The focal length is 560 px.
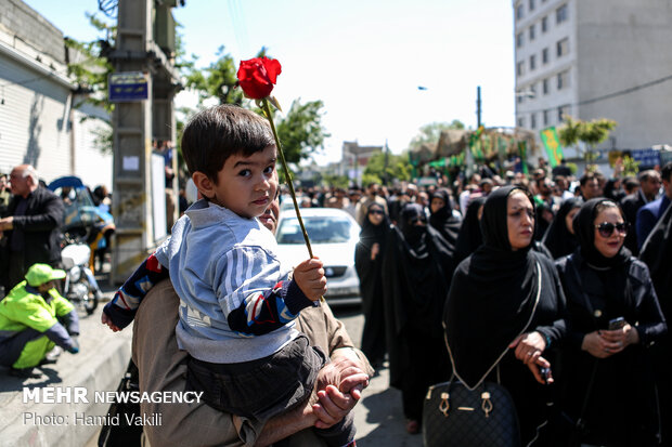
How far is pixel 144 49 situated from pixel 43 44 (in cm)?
556

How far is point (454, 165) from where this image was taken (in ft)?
78.4

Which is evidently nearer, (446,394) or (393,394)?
(446,394)

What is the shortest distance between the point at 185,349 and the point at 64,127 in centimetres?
1988

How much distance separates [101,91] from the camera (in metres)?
20.8

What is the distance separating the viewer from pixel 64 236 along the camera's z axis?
28.5 ft

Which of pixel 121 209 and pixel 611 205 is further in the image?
pixel 121 209

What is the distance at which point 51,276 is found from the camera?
4953mm

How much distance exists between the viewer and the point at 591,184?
660 centimetres

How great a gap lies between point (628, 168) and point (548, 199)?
13526mm

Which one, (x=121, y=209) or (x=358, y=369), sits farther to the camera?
(x=121, y=209)

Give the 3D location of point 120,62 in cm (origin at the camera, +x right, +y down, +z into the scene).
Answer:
(-375, -282, 975)

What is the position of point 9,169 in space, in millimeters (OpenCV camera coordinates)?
(-7798, -1293, 13336)

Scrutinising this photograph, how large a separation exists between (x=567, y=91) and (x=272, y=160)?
51353 millimetres

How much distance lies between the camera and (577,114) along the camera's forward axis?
4638 cm

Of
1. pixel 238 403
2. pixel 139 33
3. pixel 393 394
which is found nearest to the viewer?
pixel 238 403

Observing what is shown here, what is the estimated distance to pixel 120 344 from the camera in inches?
225

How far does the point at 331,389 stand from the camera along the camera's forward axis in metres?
1.51

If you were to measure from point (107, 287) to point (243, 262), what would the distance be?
30.5 ft

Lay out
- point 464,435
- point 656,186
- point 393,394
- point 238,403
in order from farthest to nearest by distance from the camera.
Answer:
1. point 656,186
2. point 393,394
3. point 464,435
4. point 238,403

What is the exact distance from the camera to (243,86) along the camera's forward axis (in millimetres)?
1392

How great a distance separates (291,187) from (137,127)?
29.9 feet

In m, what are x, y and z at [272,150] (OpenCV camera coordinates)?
(-0.17, -0.20, 1.51)
